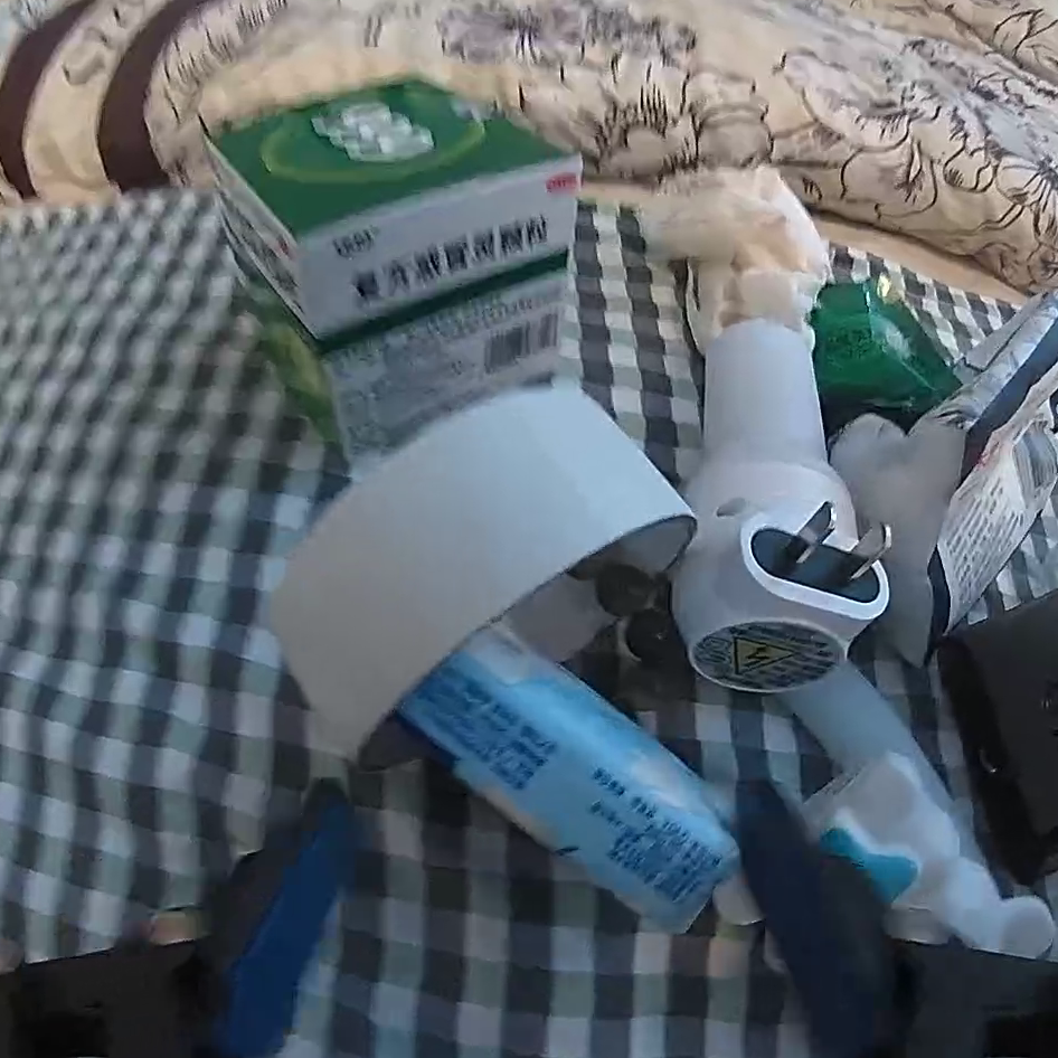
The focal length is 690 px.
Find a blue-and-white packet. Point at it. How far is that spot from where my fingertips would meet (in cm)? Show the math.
Where the fingertips would meet: at (541, 794), depth: about 13.1 cm
Blue-and-white packet: at (565, 771), depth: about 10.4 cm
Forward = object depth - fingertip depth = 10.4 - 13.1 = -2.7 cm
Right of the fingertips: about 0.4 cm
Down from the fingertips: about -1.1 cm
Straight-line distance = sqrt(forward^2 + right^2 + down^2) = sqrt((-2.7)^2 + 0.4^2 + (-1.1)^2) = 2.9 cm
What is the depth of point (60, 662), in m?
0.154
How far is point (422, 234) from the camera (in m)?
0.138
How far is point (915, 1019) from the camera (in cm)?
5.7
